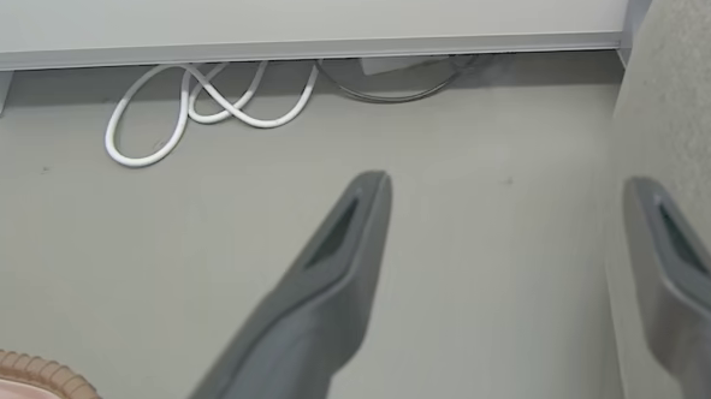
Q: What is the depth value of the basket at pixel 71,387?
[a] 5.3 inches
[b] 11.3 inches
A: b
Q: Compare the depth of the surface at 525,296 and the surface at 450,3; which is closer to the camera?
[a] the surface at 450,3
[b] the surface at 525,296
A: b
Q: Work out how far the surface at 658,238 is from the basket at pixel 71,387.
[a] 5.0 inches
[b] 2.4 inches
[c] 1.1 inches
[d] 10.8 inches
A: d
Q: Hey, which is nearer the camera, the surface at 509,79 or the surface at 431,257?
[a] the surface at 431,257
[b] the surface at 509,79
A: a
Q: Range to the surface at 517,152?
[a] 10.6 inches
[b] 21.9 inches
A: b
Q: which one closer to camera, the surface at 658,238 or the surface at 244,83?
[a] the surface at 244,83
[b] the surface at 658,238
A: b
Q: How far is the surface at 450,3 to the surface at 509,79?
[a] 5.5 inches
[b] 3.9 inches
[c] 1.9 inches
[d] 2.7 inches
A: a
